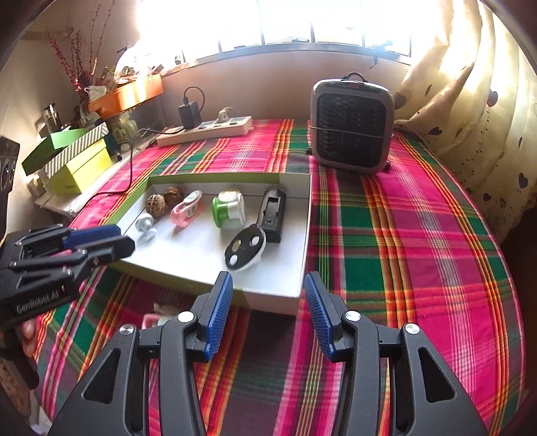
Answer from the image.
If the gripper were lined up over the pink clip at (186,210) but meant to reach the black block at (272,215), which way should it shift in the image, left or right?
Right
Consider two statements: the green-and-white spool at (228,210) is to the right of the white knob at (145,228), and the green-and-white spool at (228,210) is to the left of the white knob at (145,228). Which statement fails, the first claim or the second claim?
The second claim
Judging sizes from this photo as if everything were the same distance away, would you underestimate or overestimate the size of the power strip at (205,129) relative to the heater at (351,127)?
Underestimate
